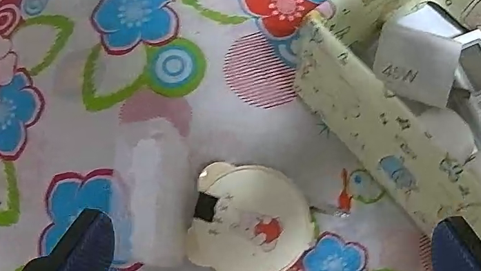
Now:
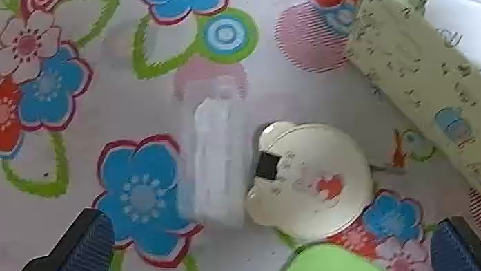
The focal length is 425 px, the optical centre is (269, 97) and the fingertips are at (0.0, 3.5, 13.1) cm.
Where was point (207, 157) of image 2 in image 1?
[148, 195]
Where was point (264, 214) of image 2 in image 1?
[202, 255]
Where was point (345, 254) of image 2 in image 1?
out of view
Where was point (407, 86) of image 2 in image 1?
[352, 129]
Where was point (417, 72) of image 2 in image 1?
[358, 117]
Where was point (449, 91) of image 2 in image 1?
[389, 142]
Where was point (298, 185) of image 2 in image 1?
[235, 228]
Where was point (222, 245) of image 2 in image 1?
out of view
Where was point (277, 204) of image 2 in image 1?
[214, 246]
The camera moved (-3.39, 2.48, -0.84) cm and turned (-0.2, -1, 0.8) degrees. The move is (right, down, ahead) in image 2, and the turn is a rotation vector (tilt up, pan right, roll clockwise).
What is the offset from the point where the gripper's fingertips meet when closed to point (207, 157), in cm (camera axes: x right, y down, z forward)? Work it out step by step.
Match in image 1: (148, 195)
Lens distortion: too large to triangulate
Depth ≈ 25.9 cm
Right of the camera = (x - centre x) · depth / focal length = (207 - 269) · 25.9 / 425 = -3.8 cm
Down from the camera = (y - centre y) · depth / focal length = (157 - 97) · 25.9 / 425 = 3.7 cm
From the fingertips = (right, down, depth) - fingertips = (-3.8, 3.7, 25.9) - (0.0, 3.5, 13.1) = (-3.8, 0.2, 12.8) cm
If I closed now, would that point be between the fingertips? no
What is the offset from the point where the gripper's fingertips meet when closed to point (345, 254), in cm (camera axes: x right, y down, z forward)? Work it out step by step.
Match in image 1: out of view, so can't triangulate
Depth ≈ 25.2 cm
Right of the camera ≈ 4.8 cm
Down from the camera ≈ 9.9 cm
From the fingertips = (right, down, depth) - fingertips = (4.8, 9.9, 25.2) - (0.0, 3.5, 13.1) = (4.8, 6.4, 12.1) cm
If I closed now, would that point be between the fingertips? no
